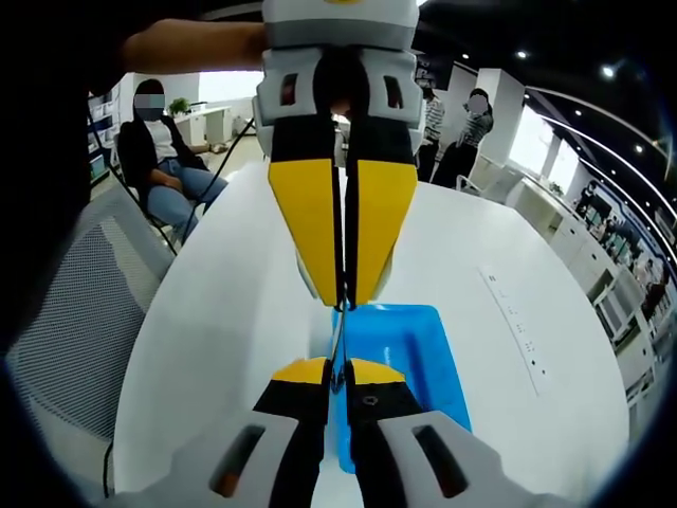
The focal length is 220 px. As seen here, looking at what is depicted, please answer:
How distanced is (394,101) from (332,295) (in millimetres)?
83

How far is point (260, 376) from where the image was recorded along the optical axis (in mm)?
203

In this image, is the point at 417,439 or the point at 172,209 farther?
the point at 172,209

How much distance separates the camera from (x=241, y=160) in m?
2.670

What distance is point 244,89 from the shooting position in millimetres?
3082

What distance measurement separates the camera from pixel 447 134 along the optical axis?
3.174 meters

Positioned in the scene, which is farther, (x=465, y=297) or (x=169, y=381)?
(x=465, y=297)

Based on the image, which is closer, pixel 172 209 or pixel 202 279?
pixel 202 279

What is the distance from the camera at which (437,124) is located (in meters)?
1.603

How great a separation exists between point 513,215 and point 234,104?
15.331 feet

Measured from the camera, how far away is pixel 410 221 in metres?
0.500

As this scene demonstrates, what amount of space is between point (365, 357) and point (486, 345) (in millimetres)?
195

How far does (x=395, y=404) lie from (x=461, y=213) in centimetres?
68.2

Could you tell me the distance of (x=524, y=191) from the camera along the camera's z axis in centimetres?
201.5

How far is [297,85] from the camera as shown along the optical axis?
0.075 meters

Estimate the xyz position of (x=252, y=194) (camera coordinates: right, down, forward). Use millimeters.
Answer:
(-208, -152, 485)

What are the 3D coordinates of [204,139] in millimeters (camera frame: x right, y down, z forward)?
(-2318, -2045, 2910)

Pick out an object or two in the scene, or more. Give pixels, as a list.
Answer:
- thin metal tweezers [339, 343]
